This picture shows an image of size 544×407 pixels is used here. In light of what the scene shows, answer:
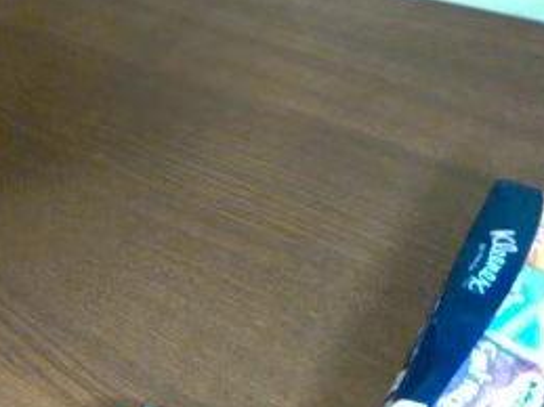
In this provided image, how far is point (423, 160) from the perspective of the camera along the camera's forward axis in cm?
51.7

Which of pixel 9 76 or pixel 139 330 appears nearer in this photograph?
pixel 139 330

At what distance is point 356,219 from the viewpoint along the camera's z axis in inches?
19.41

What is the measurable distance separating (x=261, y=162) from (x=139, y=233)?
10.6 centimetres

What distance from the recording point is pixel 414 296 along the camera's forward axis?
1.510 feet

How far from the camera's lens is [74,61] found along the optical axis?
1.944 feet

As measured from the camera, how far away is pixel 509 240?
413 mm

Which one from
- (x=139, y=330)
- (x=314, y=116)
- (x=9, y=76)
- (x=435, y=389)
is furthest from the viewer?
(x=9, y=76)

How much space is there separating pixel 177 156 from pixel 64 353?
0.176 m

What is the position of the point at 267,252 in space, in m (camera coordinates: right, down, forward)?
(-0.005, 0.034, 0.481)

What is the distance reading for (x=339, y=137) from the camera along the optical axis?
1.744 ft

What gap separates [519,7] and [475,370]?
0.325 meters

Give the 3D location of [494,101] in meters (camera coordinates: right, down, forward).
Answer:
(0.155, -0.072, 0.542)

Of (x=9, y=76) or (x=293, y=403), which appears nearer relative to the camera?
(x=293, y=403)

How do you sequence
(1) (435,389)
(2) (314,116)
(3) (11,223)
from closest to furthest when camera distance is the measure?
(1) (435,389) < (3) (11,223) < (2) (314,116)

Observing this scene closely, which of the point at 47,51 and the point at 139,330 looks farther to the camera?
the point at 47,51

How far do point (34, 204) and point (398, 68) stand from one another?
30.1 centimetres

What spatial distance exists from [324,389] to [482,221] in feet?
0.442

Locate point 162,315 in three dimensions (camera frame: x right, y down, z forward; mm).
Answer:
(-74, 76, 457)

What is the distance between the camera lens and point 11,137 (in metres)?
0.549

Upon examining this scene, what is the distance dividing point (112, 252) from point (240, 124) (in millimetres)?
144

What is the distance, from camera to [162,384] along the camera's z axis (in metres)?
0.431

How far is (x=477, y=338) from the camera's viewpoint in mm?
380
